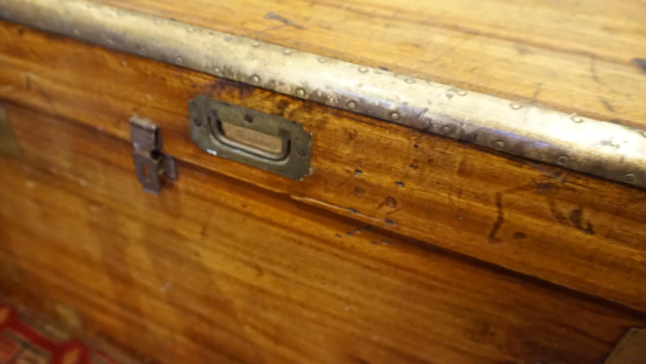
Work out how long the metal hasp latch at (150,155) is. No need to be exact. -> around 6 cm
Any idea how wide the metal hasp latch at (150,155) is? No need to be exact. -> around 3 cm
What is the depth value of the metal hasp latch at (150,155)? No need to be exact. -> around 53 cm
